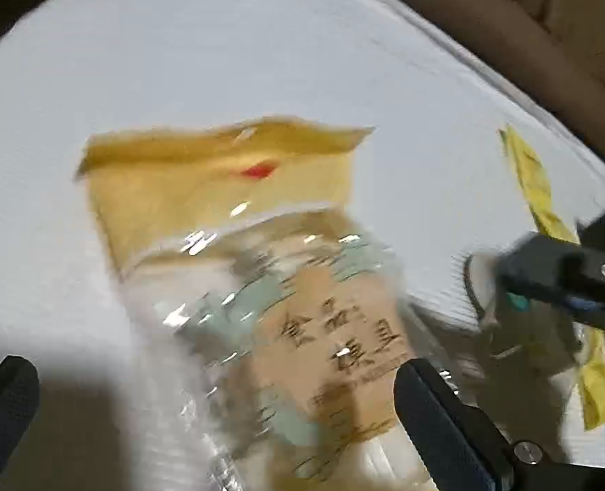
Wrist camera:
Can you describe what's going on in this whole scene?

A gripper with dark fingers is positioned over a shiny plastic packet with a yellow top and a label with Chinese characters. The packet lies on a white surface, and a yellow strip and a blurry pale object are off to the right. The image is slightly blurred.

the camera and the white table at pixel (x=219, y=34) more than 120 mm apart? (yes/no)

Yes

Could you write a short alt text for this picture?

A clear-fronted packet with a yellow top lies on a white surface beneath a robot gripper.

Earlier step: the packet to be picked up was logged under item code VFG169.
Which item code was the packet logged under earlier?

The packet was logged under item code VFG169.

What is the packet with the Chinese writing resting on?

A white surface

